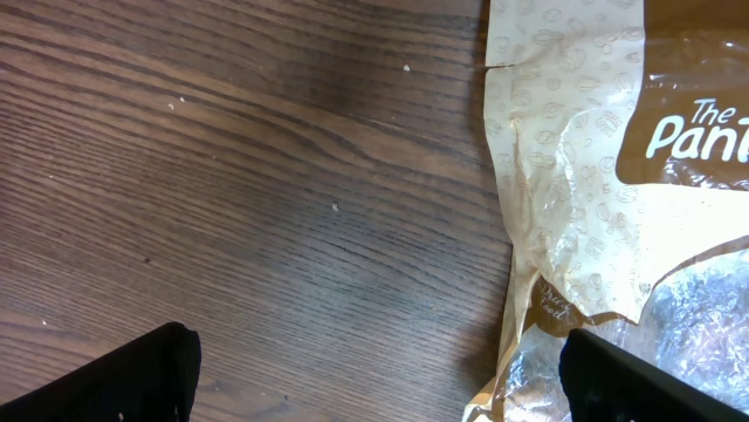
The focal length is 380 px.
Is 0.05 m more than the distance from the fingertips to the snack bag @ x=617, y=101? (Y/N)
N

